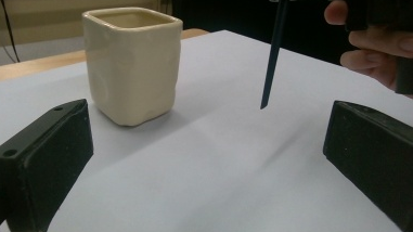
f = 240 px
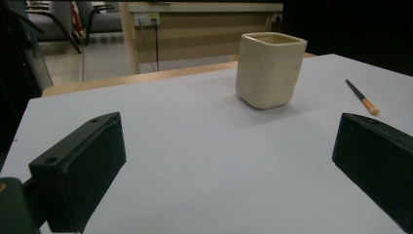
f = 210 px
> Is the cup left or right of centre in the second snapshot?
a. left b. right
b. right
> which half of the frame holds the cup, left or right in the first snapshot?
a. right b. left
b. left
